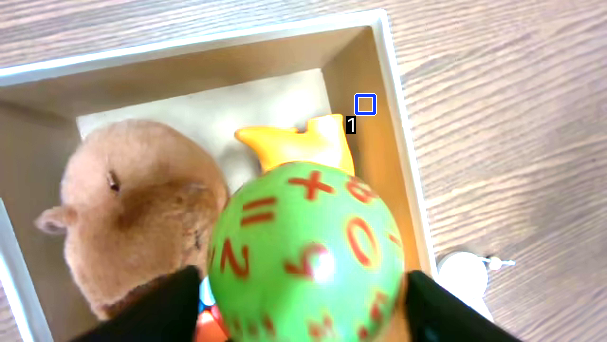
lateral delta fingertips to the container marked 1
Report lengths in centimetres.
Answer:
right: 3.8 cm
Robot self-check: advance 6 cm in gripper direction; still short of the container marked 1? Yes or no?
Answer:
yes
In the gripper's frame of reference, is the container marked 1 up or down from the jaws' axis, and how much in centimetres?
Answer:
up: 2.6 cm
